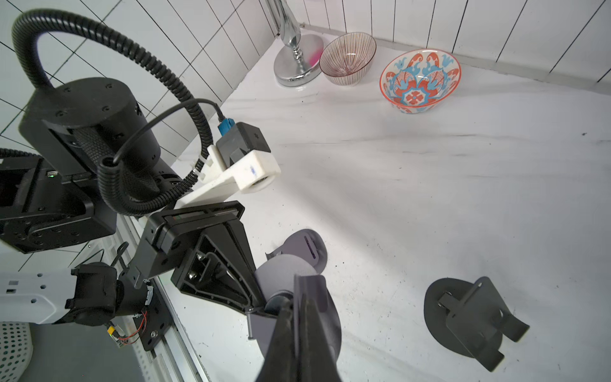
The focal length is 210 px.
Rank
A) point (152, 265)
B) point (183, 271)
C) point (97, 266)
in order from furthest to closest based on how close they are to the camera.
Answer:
1. point (97, 266)
2. point (183, 271)
3. point (152, 265)

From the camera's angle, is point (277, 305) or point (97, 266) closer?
point (277, 305)

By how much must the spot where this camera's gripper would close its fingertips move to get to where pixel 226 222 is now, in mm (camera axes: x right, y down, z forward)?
(-67, -22, 108)

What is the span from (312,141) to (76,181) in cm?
37.3

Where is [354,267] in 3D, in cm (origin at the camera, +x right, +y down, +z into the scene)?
(9.2, 11.5, 34.4)

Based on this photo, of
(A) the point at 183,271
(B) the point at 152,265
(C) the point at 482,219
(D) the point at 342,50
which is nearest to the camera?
(B) the point at 152,265

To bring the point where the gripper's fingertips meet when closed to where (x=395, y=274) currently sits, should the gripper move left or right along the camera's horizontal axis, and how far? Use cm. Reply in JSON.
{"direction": "right", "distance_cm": 14.7}

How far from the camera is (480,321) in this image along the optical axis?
8.31 inches

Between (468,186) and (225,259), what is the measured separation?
1.197 feet

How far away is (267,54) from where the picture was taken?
2.099ft

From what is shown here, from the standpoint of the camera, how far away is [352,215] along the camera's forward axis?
14.86 inches

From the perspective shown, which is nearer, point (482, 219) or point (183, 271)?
point (183, 271)

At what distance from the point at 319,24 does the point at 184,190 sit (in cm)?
65.4

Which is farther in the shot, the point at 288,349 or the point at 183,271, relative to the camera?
the point at 183,271

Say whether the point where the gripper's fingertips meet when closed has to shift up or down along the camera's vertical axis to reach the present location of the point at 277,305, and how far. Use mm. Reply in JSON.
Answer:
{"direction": "down", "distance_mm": 38}

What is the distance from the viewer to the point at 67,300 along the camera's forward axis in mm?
325

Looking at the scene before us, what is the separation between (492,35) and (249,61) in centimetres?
62.5

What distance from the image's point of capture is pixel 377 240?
0.35m

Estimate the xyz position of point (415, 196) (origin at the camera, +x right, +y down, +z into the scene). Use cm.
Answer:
(19.6, 0.9, 35.2)

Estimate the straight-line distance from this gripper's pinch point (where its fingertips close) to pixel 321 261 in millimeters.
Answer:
279

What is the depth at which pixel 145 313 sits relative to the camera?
431mm

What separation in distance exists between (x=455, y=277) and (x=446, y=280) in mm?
12

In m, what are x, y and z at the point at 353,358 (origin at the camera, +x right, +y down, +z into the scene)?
(0.080, 0.221, 0.301)

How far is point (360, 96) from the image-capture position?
466 mm

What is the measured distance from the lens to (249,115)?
56.9 cm

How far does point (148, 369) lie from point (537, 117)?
0.78 metres

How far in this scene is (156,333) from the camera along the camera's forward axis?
1.343 ft
